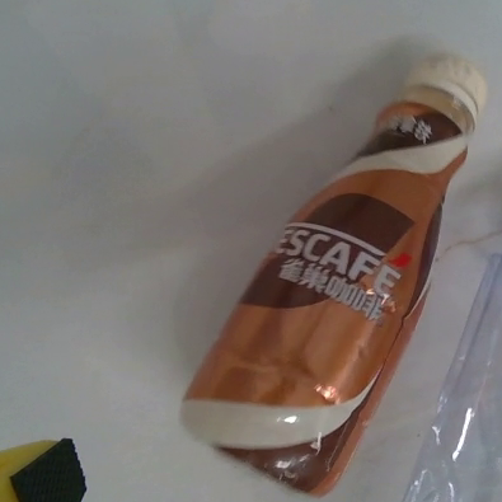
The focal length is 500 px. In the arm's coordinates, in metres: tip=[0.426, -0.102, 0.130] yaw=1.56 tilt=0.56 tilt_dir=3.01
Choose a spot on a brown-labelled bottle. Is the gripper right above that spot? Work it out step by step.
Brown-labelled bottle: pixel (334, 331)
Where the gripper would land: (310, 421)
Offset right in the image: about 0.008 m
Offset up in the image: about 0.026 m
Image right, in the arm's axes = (cos(yaw), sin(yaw)) = (cos(1.56), sin(1.56)) = (0.011, 1.000)
Image up, in the arm's axes = (-sin(yaw), cos(yaw)) = (-1.000, 0.011)
Move = offset right * image right + offset up * image up = 0.008 * (0.011, 1.000) + 0.026 * (-1.000, 0.011) = (-0.026, 0.008) m
Target = tip + move = (0.426, -0.102) + (-0.026, 0.008) = (0.400, -0.094) m
Length of the move = sqrt((-0.026)^2 + 0.008^2) = 0.027 m
Lined up (within 0.02 m)? 0.027 >= 0.02, so no
